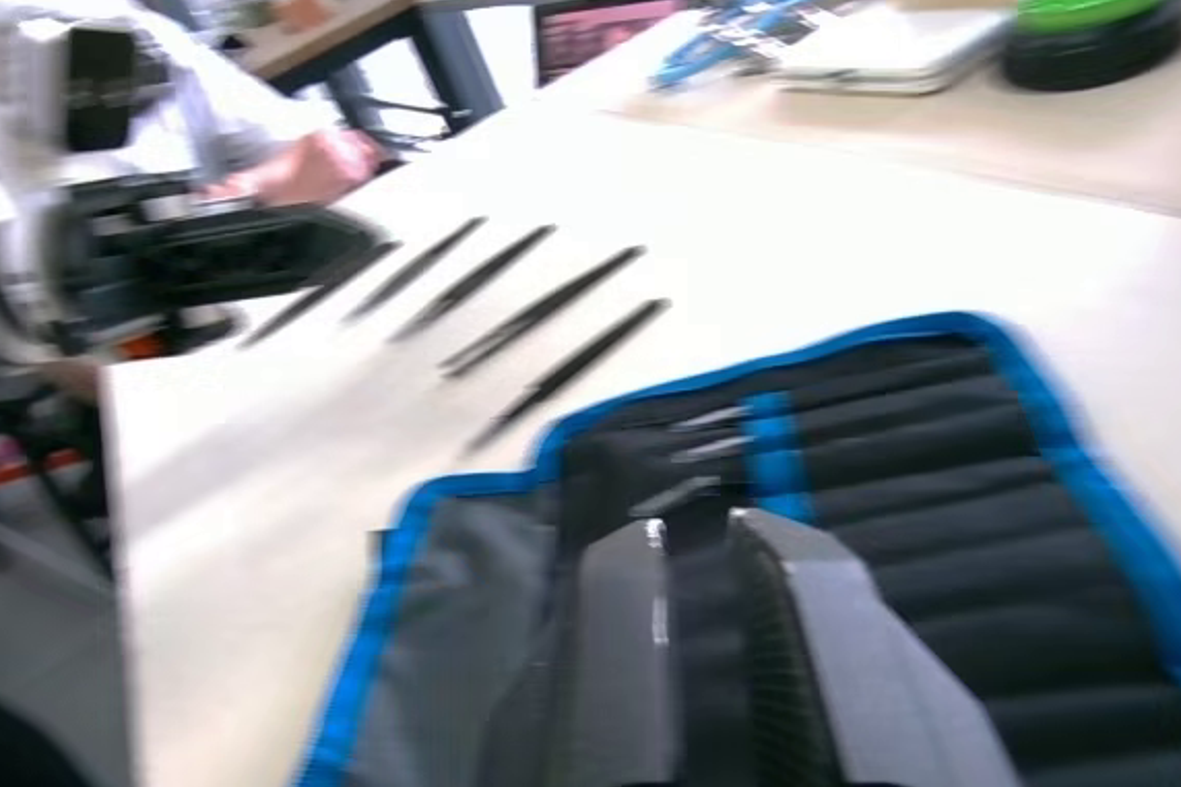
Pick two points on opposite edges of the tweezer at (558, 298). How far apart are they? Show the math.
Physical size ≈ 11.6 cm
Endpoints: (446, 372), (639, 246)
Size in the image = sqrt((639 - 446)^2 + (372 - 246)^2) = 230 px
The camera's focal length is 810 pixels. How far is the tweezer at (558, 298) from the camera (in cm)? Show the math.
Distance from the camera = focal length * physical size / size in the image = 810 * 11.6 / 230 = 40.9 cm
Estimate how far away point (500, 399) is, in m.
0.346
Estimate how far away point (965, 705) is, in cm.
6.3
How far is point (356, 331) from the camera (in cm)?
45.3
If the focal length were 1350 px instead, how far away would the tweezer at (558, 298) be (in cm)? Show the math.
Distance from the camera = focal length * physical size / size in the image = 1350 * 11.6 / 230 = 68.1 cm
